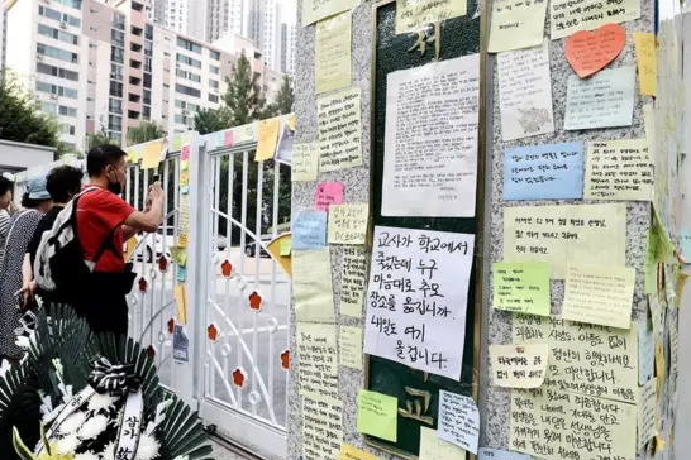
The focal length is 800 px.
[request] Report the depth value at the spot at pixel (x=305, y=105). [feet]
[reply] 6 ft
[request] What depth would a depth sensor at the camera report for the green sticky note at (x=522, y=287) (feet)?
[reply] 5 ft
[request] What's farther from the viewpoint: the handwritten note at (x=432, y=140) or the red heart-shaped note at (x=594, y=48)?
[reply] the handwritten note
